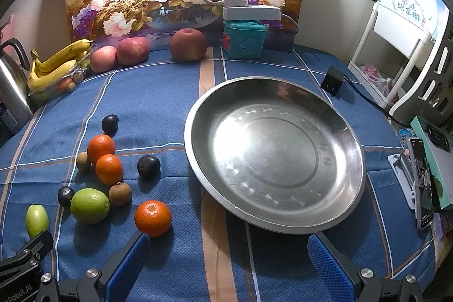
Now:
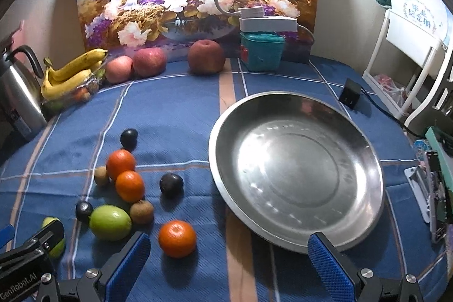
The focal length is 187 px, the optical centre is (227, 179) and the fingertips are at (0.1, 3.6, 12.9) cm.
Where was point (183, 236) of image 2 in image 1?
[158, 215]
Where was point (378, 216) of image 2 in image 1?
[358, 198]
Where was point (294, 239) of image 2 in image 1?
[270, 219]
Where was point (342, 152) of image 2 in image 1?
[321, 135]
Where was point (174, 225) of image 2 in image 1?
[149, 204]
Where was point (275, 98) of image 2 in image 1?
[252, 83]
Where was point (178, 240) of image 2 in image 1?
[153, 219]
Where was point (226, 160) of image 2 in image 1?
[201, 142]
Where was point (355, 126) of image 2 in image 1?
[335, 110]
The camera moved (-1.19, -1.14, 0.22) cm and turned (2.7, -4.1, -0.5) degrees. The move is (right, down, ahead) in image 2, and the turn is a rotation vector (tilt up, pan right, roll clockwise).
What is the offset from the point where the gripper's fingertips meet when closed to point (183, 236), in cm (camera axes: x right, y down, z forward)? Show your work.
In image 1: (158, 215)
Lens distortion: too large to triangulate
Estimated depth ≈ 15.5 cm
Right of the camera ≈ -3.9 cm
Down from the camera ≈ 4.9 cm
Offset = (right, down, depth) - fingertips = (-3.9, 4.9, 15.5) - (0.1, 3.6, 12.9) = (-4.0, 1.3, 2.6) cm
Between the fingers? no
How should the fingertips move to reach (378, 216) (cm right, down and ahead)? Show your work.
In image 1: (358, 198)
Lens distortion: too large to triangulate
Estimated depth ≈ 15.4 cm
Right of the camera ≈ 16.7 cm
Down from the camera ≈ 4.1 cm
Offset = (right, down, depth) - fingertips = (16.7, 4.1, 15.4) - (0.1, 3.6, 12.9) = (16.6, 0.5, 2.5) cm
Between the fingers? no
